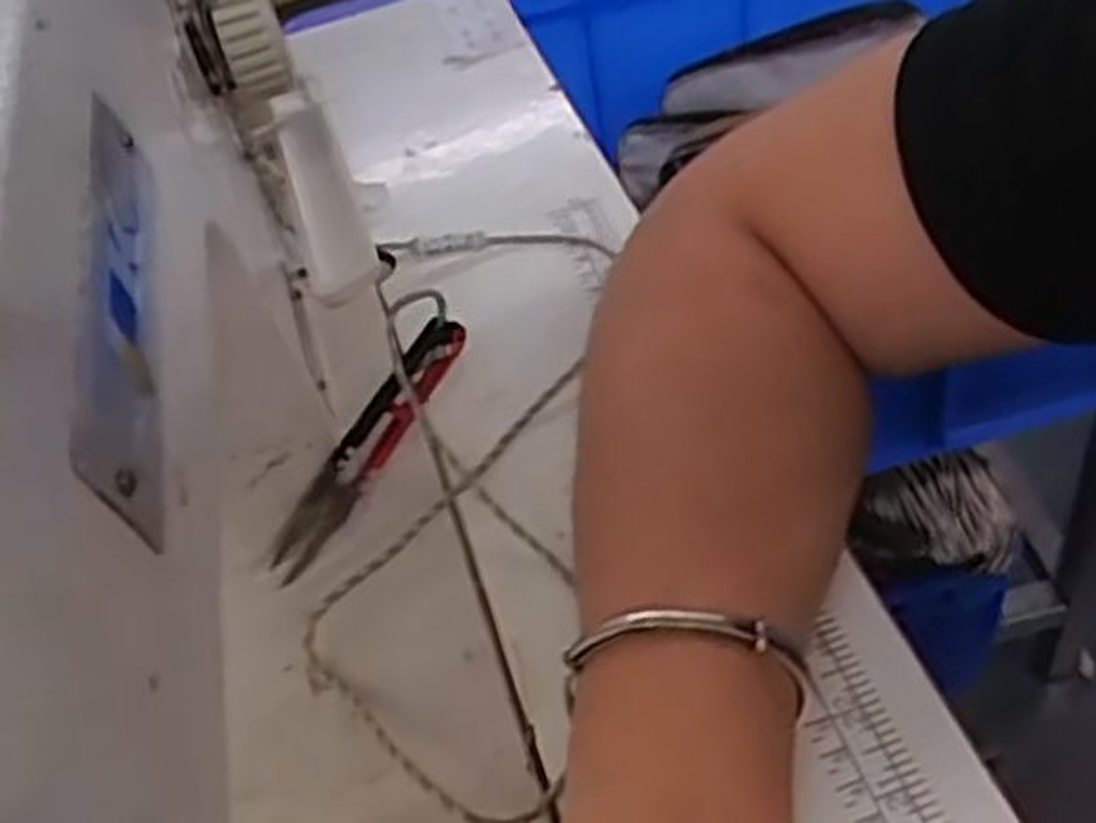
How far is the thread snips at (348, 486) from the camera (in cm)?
41.0
